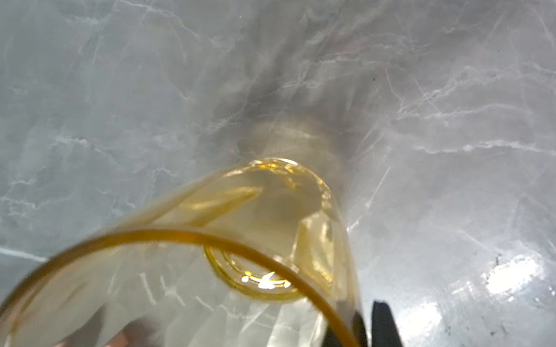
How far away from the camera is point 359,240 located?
0.177 metres

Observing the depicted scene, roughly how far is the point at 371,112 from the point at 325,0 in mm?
54

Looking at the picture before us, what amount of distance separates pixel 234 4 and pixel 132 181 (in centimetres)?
10.3

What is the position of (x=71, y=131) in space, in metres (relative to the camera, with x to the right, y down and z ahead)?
(-0.105, -0.023, 0.214)

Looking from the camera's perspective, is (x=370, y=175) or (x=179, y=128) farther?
(x=179, y=128)

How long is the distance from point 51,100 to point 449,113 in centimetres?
20.5

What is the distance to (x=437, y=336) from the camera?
6.94 inches

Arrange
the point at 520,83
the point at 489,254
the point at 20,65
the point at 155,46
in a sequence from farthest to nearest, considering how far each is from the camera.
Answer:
the point at 20,65 → the point at 155,46 → the point at 489,254 → the point at 520,83

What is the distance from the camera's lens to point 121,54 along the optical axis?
19.4cm

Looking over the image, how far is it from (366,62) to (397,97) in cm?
2.1

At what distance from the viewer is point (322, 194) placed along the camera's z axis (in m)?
0.182

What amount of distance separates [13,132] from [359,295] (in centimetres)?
20.2

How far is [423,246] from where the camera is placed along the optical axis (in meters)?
0.167

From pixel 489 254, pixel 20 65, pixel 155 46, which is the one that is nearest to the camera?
pixel 489 254

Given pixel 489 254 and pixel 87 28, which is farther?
pixel 87 28

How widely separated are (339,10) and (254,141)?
0.073 metres

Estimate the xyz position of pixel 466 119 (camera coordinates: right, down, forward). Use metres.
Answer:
(0.086, -0.022, 0.146)

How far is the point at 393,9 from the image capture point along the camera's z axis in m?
0.145

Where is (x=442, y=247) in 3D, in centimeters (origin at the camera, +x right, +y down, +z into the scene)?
(8.0, 3.4, 16.5)

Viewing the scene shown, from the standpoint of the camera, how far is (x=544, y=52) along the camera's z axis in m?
0.129

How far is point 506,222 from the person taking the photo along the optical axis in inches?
5.98

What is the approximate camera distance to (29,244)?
0.240 m

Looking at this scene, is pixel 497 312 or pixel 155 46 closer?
pixel 497 312
